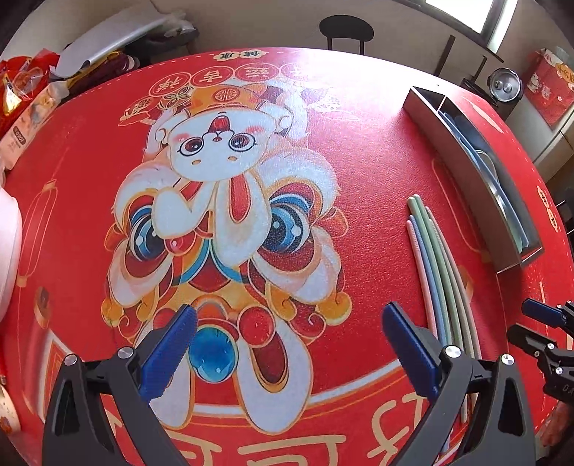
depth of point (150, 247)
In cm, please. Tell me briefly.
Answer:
The distance from the camera to point (150, 247) is 16.1 cm.
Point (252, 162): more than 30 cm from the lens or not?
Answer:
nope
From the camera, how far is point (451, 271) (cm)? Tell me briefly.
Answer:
Looking through the camera, point (451, 271) is about 16.1 cm away.
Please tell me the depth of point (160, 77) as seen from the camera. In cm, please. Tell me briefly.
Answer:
Point (160, 77) is at a depth of 29.4 cm.
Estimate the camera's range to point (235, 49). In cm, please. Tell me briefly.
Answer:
From where the picture was taken, point (235, 49) is about 34.7 cm away.
